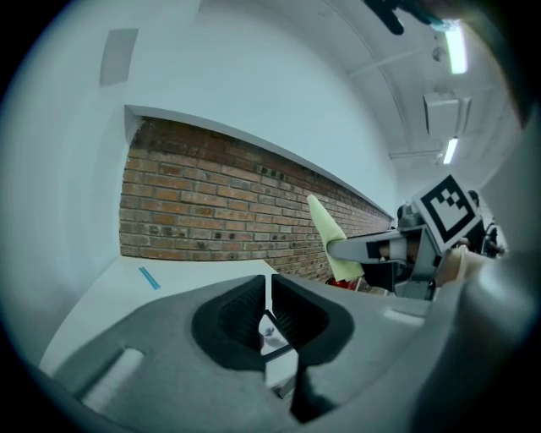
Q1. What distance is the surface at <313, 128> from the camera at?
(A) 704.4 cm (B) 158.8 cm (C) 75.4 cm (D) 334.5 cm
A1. C

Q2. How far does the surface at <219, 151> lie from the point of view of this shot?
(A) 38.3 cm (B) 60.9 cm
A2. B

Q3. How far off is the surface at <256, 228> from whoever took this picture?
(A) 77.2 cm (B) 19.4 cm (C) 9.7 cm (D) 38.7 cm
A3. A

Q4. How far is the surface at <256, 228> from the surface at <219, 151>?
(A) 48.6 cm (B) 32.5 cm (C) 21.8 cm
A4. A

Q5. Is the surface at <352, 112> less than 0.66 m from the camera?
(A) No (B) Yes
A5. A

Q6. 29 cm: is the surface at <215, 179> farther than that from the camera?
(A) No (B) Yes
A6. B

